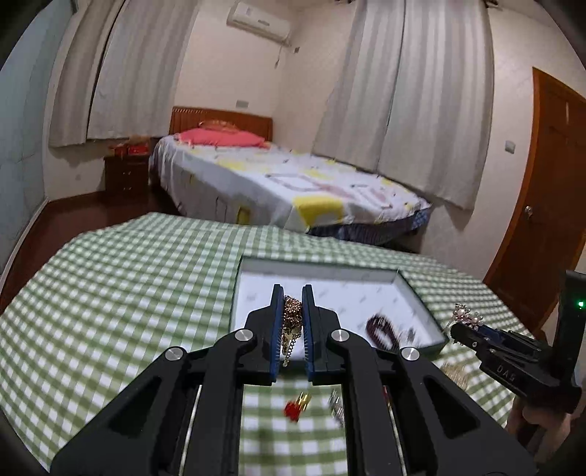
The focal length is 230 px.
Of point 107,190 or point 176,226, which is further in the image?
point 107,190

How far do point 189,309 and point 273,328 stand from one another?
27.0 centimetres

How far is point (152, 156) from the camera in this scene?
191.3 centimetres

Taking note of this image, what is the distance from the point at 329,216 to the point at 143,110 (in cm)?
217.0

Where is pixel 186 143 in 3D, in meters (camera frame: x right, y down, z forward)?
(-0.944, -0.826, 1.726)

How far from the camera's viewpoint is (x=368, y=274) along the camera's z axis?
0.44 meters

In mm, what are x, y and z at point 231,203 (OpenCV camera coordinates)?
(-243, -131, 856)

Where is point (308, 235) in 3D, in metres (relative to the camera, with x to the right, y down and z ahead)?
(0.048, -0.004, 0.696)

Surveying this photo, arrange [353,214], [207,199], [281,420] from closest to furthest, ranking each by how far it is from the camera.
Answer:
[281,420], [353,214], [207,199]

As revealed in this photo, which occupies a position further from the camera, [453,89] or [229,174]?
[453,89]

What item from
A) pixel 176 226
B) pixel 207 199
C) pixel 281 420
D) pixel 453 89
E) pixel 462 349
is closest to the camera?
pixel 281 420

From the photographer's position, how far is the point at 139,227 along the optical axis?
0.48 meters

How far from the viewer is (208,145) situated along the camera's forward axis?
72.14 inches

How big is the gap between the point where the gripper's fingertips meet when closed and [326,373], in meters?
0.07

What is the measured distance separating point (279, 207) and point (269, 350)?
612 mm

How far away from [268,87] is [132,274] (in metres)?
3.02

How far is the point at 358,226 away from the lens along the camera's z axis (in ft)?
2.97

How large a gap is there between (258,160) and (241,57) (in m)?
1.94

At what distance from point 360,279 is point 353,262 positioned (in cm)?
6.6

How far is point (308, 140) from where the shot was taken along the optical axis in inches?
95.92

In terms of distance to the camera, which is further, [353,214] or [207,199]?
[207,199]

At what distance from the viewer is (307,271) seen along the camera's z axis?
0.42 meters

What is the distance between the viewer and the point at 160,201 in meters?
1.89

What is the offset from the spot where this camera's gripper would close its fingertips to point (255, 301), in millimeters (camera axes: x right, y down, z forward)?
(-59, 67, 212)

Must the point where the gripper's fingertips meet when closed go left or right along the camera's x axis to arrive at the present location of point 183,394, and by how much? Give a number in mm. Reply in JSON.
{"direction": "left", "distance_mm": 32}

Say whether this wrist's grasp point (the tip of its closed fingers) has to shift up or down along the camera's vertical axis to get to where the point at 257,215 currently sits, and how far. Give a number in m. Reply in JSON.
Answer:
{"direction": "up", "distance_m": 0.105}

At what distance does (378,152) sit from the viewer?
1807 mm
